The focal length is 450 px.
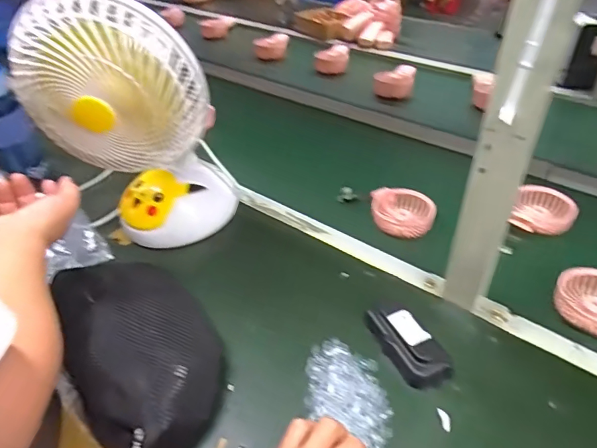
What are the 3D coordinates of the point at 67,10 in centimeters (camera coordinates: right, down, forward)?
(-22.8, -21.0, 44.7)

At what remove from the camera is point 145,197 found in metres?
0.65

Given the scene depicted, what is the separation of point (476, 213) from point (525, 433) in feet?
0.70

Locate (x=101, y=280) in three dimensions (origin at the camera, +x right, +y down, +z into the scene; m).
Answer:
(-0.216, 0.061, 0.498)

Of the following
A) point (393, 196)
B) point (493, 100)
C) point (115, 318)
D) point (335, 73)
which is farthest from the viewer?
point (335, 73)

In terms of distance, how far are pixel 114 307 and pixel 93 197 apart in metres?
0.34

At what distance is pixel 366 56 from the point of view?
51.23 inches

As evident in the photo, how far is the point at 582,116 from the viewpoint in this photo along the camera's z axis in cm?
104.4

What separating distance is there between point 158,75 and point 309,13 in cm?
118.2

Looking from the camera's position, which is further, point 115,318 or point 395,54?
point 395,54

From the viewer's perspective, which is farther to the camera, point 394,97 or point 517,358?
point 394,97

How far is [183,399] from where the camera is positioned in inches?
16.34

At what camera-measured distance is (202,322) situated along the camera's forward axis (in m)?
0.48

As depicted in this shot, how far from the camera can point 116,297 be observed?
0.48m

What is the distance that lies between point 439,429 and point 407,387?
0.158ft

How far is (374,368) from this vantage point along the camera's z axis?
18.70 inches

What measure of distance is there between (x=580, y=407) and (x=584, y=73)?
86.7 cm

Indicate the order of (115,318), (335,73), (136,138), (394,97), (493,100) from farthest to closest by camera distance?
1. (335,73)
2. (394,97)
3. (136,138)
4. (115,318)
5. (493,100)

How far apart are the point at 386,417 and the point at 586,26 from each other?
1.01 m

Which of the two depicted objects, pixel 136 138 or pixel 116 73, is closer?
pixel 116 73

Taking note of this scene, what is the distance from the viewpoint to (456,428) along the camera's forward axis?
1.400ft

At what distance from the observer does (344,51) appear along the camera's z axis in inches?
49.80

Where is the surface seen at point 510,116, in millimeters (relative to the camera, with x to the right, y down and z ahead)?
(183, -93, 392)
